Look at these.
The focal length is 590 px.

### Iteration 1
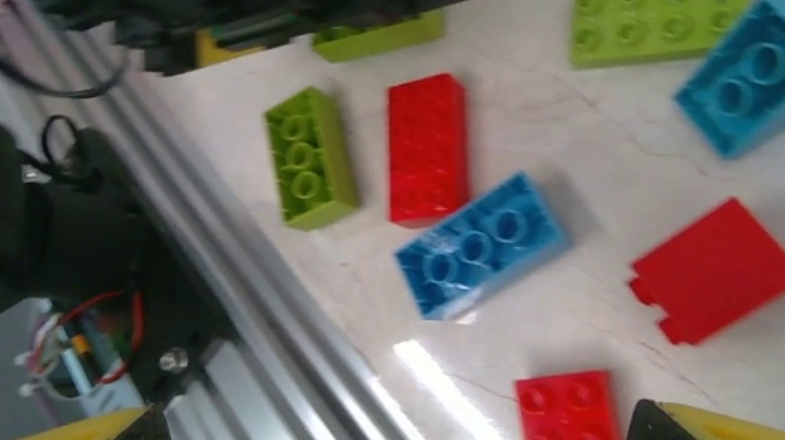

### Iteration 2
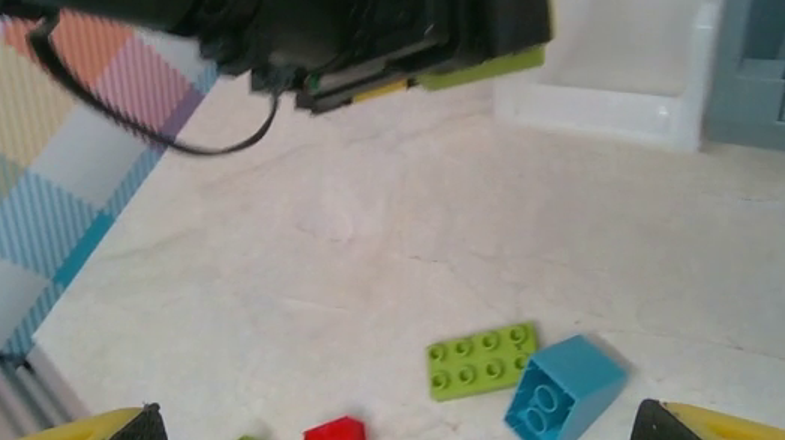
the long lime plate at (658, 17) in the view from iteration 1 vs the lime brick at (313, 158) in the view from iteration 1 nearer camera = long lime plate
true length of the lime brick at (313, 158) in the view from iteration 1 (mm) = 67
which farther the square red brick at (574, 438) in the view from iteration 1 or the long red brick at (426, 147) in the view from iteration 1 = long red brick
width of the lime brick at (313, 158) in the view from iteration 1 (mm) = 37
